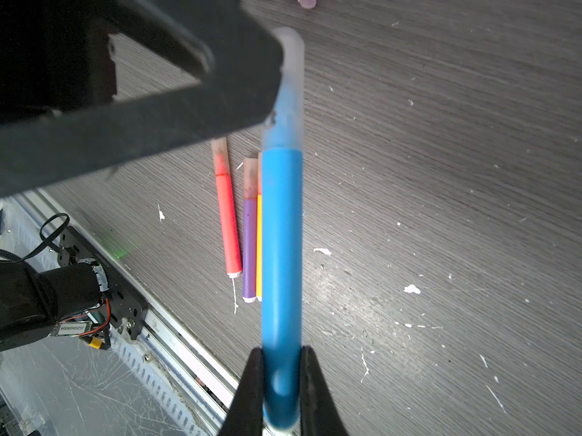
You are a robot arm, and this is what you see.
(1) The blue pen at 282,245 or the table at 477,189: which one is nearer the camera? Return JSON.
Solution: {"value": "blue pen"}
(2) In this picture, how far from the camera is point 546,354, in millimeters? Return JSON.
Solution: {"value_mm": 167}
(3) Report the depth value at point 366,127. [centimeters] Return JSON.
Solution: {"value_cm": 19}
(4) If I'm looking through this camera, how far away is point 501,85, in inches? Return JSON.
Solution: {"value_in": 6}
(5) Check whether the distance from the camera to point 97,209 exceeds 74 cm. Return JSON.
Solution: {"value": false}
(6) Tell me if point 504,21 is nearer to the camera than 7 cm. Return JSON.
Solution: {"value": false}
